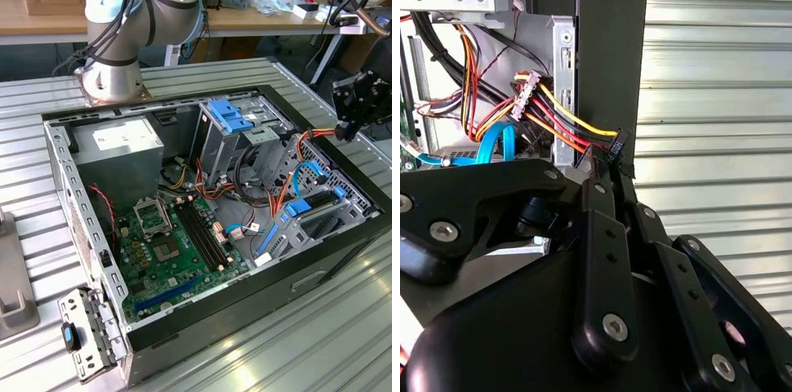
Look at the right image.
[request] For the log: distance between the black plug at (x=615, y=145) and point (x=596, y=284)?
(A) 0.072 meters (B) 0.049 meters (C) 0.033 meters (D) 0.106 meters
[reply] (D) 0.106 meters
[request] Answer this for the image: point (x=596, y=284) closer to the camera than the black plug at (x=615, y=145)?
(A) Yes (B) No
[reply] (A) Yes
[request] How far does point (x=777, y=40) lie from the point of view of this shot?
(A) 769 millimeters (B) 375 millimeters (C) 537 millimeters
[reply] (B) 375 millimeters
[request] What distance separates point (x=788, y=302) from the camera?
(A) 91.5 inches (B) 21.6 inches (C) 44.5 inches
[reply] (B) 21.6 inches
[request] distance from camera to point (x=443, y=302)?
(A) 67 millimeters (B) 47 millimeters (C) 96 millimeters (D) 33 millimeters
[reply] (A) 67 millimeters
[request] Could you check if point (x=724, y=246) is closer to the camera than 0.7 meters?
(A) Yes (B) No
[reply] (A) Yes
